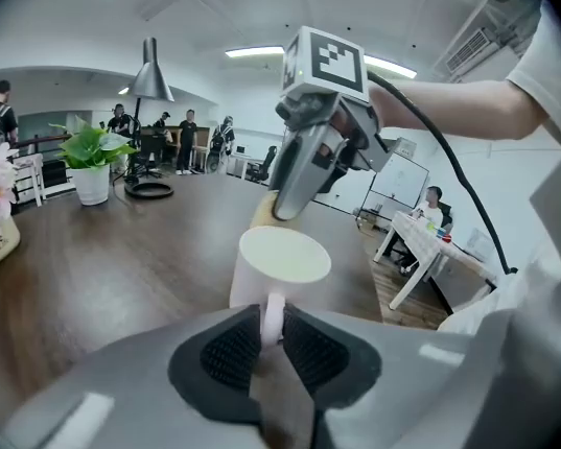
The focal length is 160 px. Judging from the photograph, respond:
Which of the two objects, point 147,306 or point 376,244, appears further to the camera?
point 376,244

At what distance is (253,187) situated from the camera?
745 millimetres

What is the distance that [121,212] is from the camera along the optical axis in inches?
10.12

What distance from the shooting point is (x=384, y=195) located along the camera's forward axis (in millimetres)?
3432

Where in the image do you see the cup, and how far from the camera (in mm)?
(279, 266), 124 mm

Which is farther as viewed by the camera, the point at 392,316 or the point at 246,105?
the point at 246,105

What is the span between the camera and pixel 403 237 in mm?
1496

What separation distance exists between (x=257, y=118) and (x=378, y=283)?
14.342 feet

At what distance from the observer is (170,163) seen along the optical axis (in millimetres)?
3553

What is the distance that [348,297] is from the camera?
0.749ft

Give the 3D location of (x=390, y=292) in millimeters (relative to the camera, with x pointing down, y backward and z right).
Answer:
(797, -1588, 1307)

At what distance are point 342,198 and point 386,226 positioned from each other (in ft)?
4.345

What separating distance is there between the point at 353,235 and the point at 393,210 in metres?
3.919

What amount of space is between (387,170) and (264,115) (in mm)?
3280

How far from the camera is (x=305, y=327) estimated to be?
0.274 ft

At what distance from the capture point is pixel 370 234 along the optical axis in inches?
127.80

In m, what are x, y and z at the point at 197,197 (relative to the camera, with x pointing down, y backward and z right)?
(-0.084, -0.446, -0.253)

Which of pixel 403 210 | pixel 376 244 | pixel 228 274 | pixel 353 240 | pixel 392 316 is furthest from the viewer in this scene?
pixel 403 210
